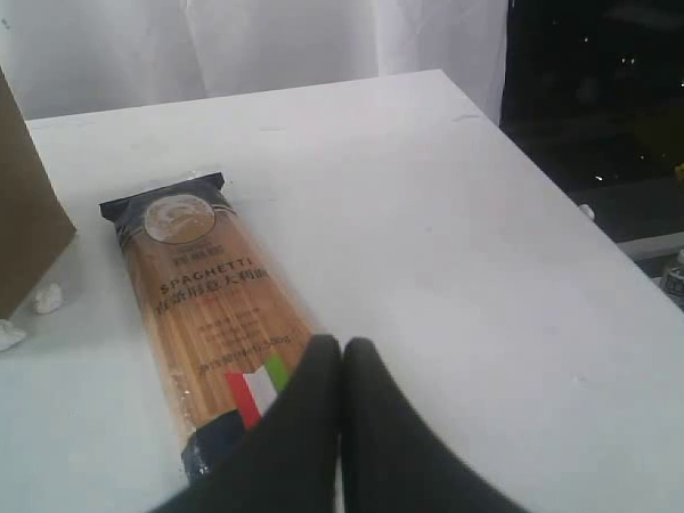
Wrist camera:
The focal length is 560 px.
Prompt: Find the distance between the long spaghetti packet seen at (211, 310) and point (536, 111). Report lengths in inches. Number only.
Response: 86.9

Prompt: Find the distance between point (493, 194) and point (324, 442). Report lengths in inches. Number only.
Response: 16.7

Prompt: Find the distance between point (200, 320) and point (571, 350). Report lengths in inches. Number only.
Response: 8.6

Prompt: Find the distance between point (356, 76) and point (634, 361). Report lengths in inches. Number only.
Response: 23.8

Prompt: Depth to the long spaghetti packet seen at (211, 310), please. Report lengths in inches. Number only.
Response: 13.3

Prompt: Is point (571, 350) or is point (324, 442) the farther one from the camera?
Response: point (571, 350)

